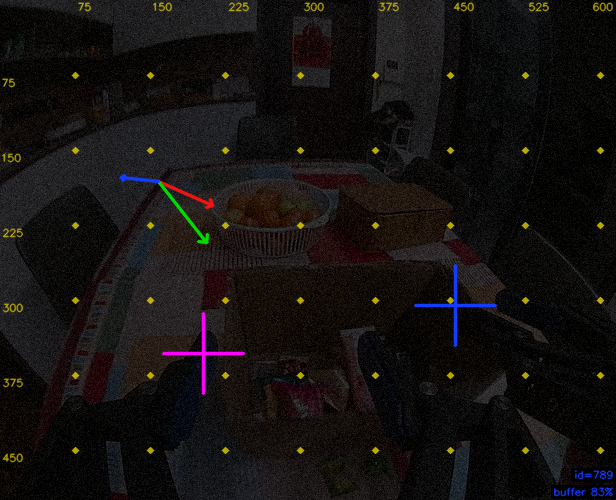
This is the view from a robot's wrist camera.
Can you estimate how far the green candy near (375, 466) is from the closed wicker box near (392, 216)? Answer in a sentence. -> Between the closed wicker box near (392, 216) and the green candy near (375, 466), the distance is 43.6 cm.
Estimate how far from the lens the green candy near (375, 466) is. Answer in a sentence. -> The camera sees the green candy near (375, 466) at a depth of 20.6 cm.
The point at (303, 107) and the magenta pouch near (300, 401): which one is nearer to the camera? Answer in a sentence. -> From the camera's viewpoint, the closer of the point at (303, 107) and the magenta pouch near (300, 401) is the magenta pouch near (300, 401).
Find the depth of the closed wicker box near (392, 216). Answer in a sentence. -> The closed wicker box near (392, 216) is at a depth of 52.1 cm.
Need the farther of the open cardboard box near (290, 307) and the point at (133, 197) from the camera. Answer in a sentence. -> As for the open cardboard box near (290, 307) and the point at (133, 197), the farther away is the point at (133, 197).
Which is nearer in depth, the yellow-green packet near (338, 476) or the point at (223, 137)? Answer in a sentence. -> Of the point at (223, 137) and the yellow-green packet near (338, 476), the one nearer the lens is the yellow-green packet near (338, 476).
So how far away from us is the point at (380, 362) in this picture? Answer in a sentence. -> The point at (380, 362) sits 9.5 cm from the camera.
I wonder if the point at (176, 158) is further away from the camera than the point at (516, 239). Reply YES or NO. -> YES
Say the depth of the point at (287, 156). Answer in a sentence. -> The estimated depth of the point at (287, 156) from the camera is 158.8 cm.
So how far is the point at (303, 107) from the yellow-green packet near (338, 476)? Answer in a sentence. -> The direct distance between the point at (303, 107) and the yellow-green packet near (338, 476) works out to 244.7 cm.
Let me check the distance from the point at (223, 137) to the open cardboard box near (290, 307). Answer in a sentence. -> As the crow flies, the point at (223, 137) to the open cardboard box near (290, 307) is 176.5 cm.
